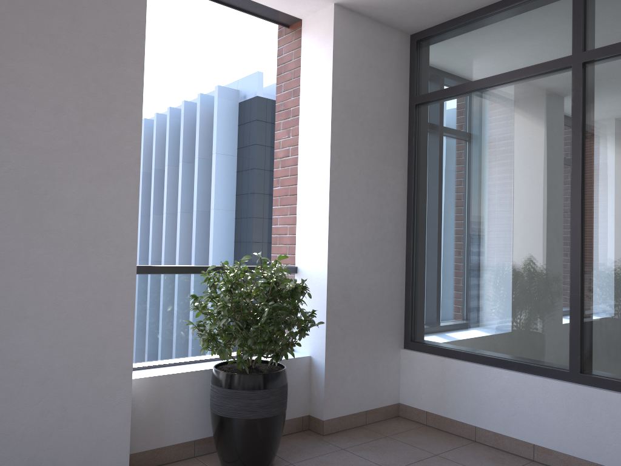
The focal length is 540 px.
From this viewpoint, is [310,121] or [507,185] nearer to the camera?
[507,185]

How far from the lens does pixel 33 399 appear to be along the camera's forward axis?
2.45m

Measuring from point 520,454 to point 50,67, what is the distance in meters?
3.36

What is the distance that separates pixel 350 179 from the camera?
3.73 m

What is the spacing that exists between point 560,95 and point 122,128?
253 cm

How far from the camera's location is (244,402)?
285 cm

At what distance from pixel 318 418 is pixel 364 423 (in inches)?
15.5

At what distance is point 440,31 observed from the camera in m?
3.93

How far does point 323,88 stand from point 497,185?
4.39 ft

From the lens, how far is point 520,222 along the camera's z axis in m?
3.41

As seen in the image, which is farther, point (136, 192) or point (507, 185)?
point (507, 185)

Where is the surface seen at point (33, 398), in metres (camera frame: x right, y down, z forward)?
(-1.26, 0.75, 2.45)

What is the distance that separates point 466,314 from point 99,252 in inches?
94.0

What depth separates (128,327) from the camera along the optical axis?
108 inches

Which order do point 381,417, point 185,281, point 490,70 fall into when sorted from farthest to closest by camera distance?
point 381,417, point 490,70, point 185,281

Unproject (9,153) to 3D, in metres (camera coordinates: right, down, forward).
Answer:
(-1.34, -0.35, 2.40)

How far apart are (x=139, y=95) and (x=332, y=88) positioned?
1.37 m

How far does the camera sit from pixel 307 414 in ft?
12.0

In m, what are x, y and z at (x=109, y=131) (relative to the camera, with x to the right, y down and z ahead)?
(-1.00, -0.51, 2.68)

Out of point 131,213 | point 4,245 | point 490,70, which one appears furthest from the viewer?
point 490,70

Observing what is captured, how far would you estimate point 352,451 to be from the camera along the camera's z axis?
3277mm

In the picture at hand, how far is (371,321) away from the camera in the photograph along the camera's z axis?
384 centimetres

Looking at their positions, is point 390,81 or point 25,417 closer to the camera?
point 25,417
